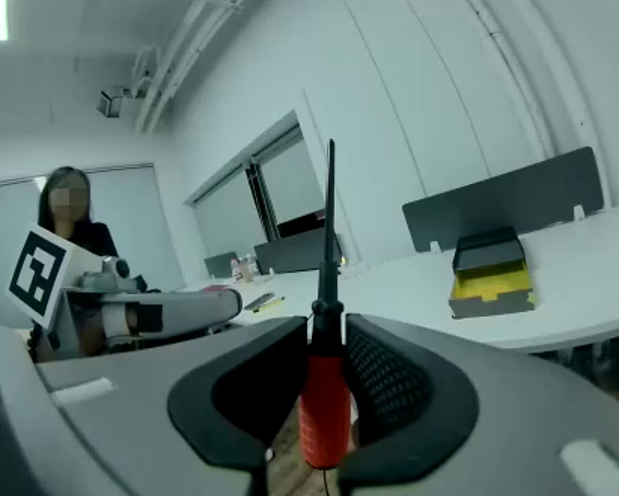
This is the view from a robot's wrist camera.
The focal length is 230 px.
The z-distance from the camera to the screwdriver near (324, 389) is 0.115 m.
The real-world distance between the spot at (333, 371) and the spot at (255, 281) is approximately 1.542 m.
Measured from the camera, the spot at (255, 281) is 1.597 m away.
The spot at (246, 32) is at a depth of 1.345 m.
